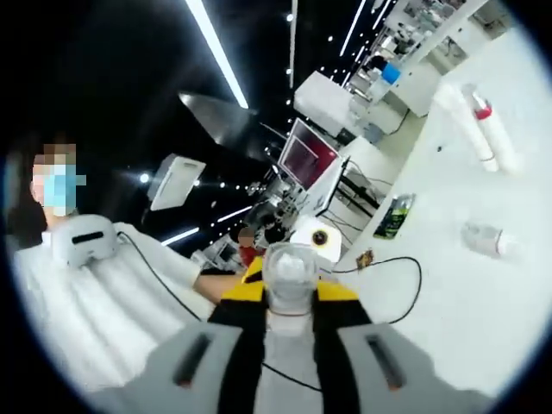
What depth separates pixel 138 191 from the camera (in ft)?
6.877

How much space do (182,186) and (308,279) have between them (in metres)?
3.200

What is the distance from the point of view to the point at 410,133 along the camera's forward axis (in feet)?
8.041

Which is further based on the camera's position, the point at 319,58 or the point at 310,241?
the point at 319,58

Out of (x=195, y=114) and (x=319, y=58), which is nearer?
(x=195, y=114)

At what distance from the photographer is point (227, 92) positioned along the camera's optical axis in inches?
96.82

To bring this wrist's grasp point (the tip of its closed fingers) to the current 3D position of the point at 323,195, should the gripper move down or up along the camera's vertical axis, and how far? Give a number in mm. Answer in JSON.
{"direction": "up", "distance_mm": 81}

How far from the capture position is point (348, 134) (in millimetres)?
4404

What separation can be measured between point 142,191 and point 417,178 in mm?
3247

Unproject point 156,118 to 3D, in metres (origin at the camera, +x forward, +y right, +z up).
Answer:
(1.659, -1.670, 1.066)

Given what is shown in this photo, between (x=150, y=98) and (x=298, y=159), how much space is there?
1984 mm

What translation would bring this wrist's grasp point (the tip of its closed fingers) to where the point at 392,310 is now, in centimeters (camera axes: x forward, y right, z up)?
(12.3, 18.1, -14.4)

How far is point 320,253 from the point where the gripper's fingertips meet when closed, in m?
0.123

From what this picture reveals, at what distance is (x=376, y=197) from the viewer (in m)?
2.124

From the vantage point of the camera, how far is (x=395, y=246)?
372 millimetres

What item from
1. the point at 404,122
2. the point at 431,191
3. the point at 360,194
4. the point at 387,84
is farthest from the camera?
the point at 404,122

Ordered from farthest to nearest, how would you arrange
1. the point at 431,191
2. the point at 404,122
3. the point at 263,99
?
1. the point at 263,99
2. the point at 404,122
3. the point at 431,191

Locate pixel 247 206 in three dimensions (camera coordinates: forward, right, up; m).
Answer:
(5.682, -1.310, -0.126)

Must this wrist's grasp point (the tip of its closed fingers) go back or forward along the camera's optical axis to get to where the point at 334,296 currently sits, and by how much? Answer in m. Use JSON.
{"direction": "back", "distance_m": 0.038}

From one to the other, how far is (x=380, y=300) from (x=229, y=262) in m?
5.131

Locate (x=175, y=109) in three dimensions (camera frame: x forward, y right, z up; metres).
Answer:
(1.842, -1.511, 1.254)

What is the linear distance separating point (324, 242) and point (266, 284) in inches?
6.32

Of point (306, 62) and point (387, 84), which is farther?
point (306, 62)

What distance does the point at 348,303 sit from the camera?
0.081m

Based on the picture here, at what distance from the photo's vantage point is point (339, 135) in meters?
4.764

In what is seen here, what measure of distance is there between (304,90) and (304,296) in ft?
16.760

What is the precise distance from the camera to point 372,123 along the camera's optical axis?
366.0 centimetres
